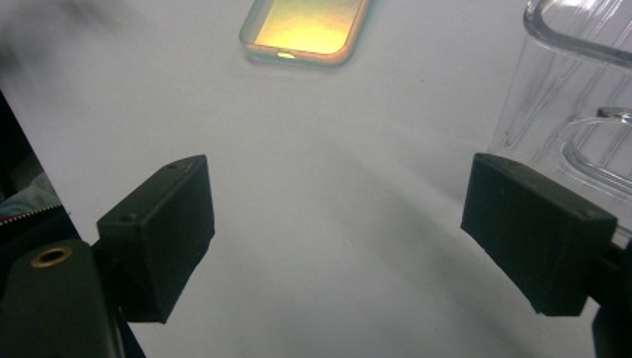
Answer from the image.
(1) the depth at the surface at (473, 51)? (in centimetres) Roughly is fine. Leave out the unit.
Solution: 16
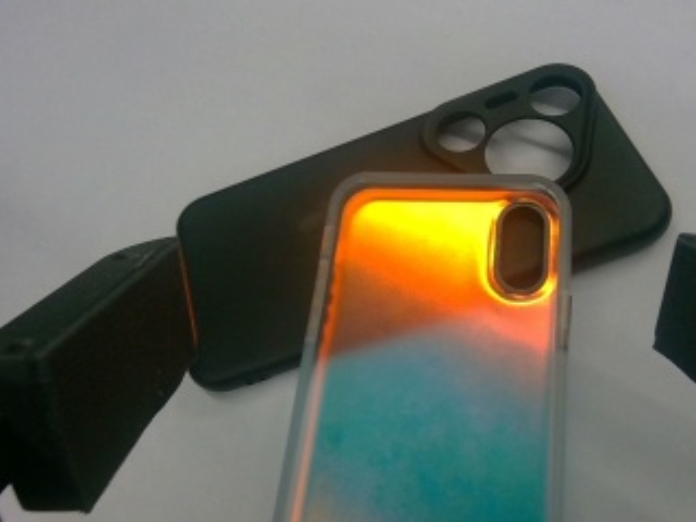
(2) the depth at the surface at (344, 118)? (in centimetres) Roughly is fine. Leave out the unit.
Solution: 20
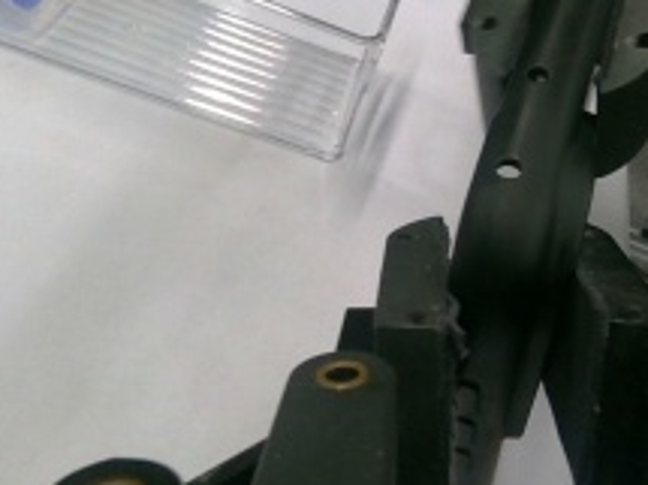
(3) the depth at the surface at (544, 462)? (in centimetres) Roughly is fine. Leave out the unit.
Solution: 25
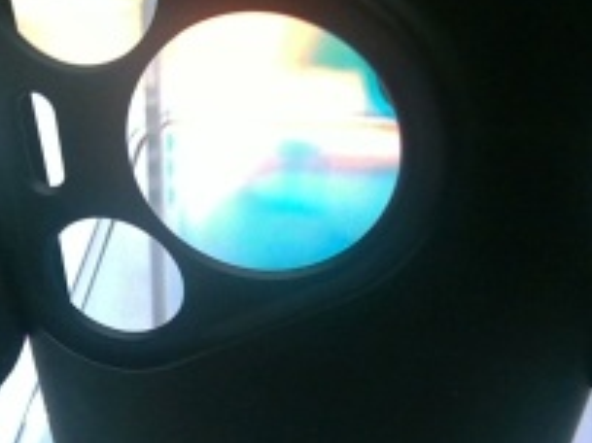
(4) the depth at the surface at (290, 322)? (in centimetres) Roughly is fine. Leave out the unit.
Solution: 8
